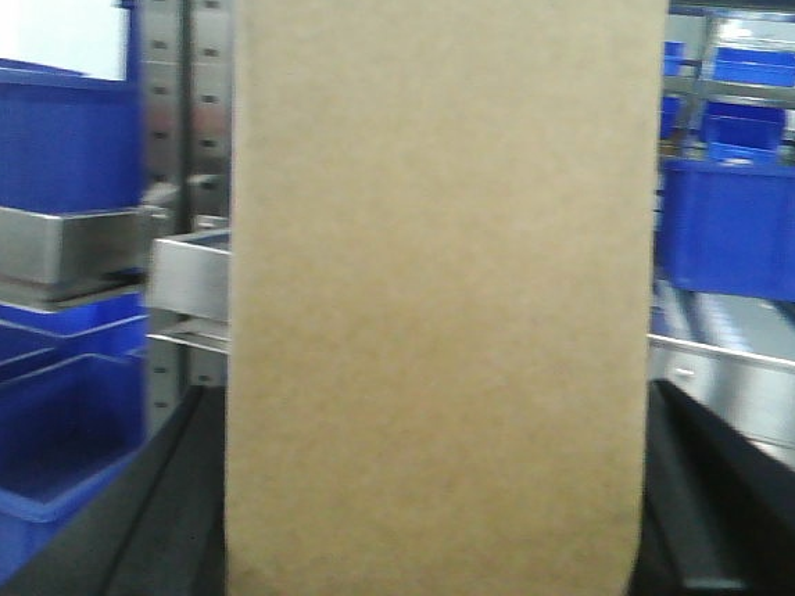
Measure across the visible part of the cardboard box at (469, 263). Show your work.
Real size ≈ 4.7 cm
Opposite edges: (232, 259), (651, 267)
Size in pixels = √((651 − 232)² + (267 − 259)²) = 419 px
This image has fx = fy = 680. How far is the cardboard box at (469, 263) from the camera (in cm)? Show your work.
Distance = focal length × real size / size in pixels = 680 × 4.7 / 419 = 7.6 cm
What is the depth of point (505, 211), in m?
0.070
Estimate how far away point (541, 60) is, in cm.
6.9
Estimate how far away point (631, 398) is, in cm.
7.9
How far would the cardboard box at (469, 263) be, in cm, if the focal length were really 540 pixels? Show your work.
Distance = focal length × real size / size in pixels = 540 × 4.7 / 419 = 6.1 cm
